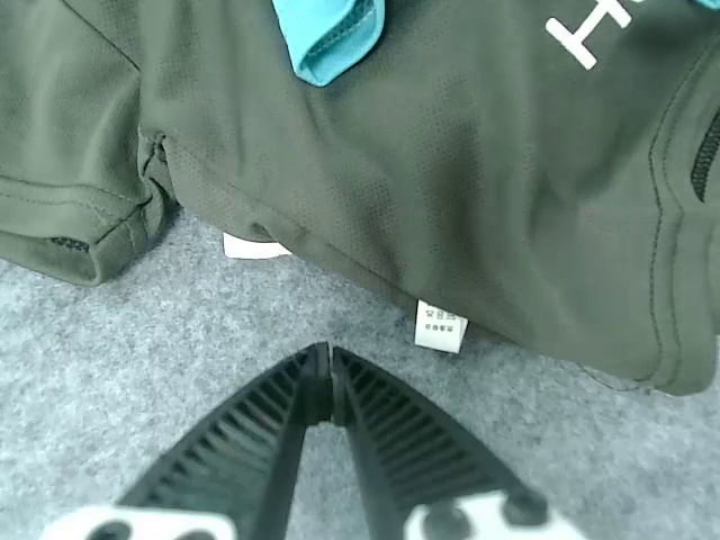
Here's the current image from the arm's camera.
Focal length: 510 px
[request] need width of the white tag at column 440, row 325
Answer in cm.
[reply] 1.6cm.
[request] Please tell me the depth of the white tag at column 440, row 325 as seen from the camera. Answer in cm.
[reply] 15.6cm.
